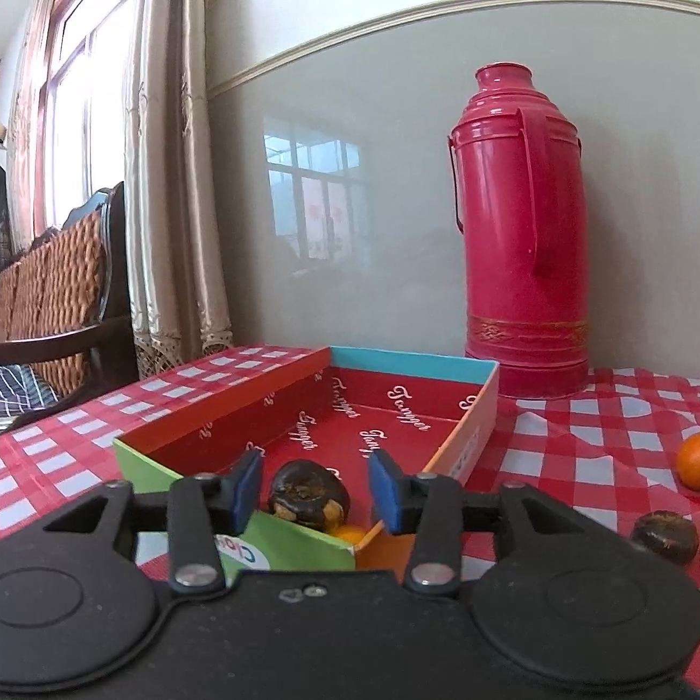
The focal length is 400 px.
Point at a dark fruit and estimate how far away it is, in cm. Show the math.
Position in the image: (306, 494)
Opposite edges: (272, 481), (349, 507)
Span in pixels = √((349 - 272)² + (507 - 481)²) = 81 px
Physical span ≈ 4.5 cm
Distance from the camera = focal length · physical span / span in pixels = 400 · 4.5 / 81 = 22.2 cm
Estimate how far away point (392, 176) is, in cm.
54.0
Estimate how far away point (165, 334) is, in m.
0.690
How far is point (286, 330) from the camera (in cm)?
72.1
